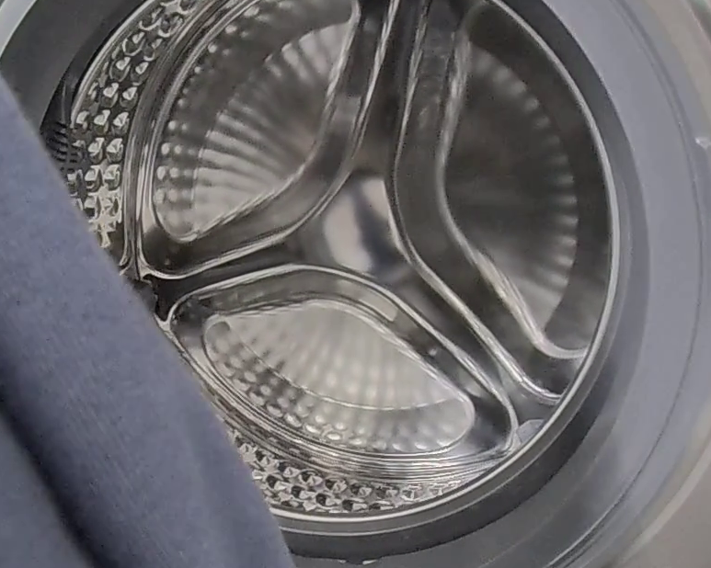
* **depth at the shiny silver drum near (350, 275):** 45.4 cm
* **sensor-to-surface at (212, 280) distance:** 49.4 cm
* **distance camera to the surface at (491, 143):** 42.4 cm
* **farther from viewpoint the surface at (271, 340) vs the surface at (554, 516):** the surface at (271, 340)
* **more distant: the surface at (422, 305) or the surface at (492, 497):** the surface at (422, 305)
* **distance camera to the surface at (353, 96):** 42.7 cm
